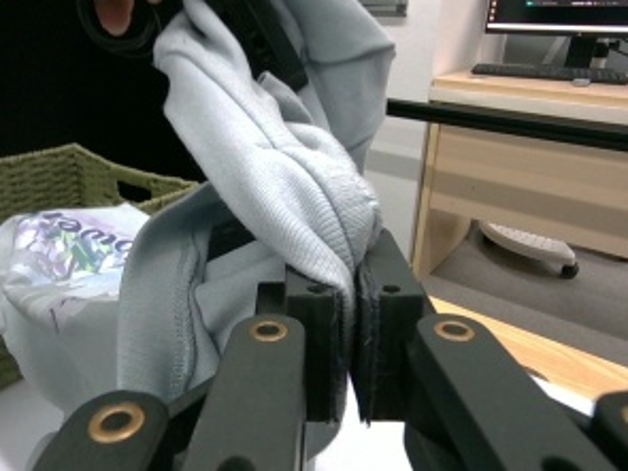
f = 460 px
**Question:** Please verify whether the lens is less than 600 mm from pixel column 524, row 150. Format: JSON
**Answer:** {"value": false}

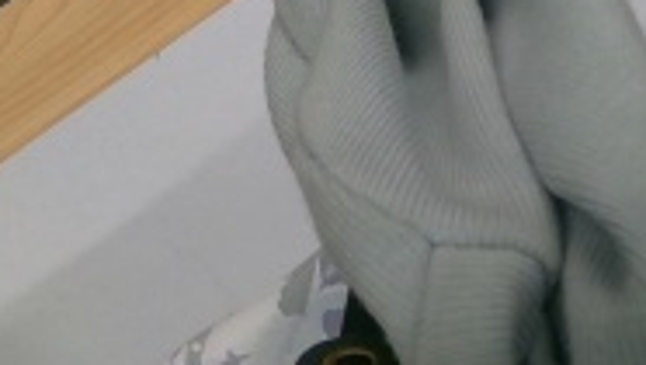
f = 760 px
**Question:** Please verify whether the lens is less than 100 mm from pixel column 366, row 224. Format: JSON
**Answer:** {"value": true}

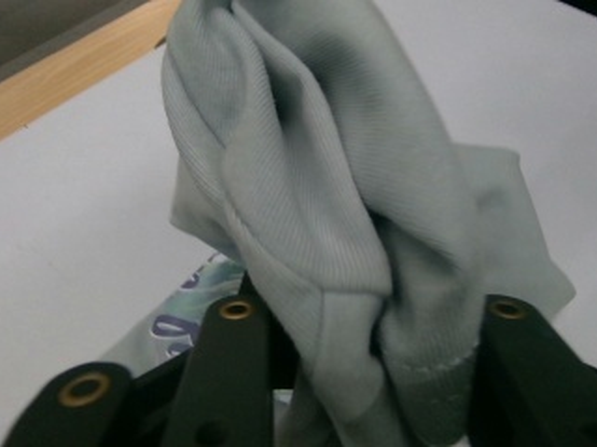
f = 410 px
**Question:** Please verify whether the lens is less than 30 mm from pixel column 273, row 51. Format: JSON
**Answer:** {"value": false}

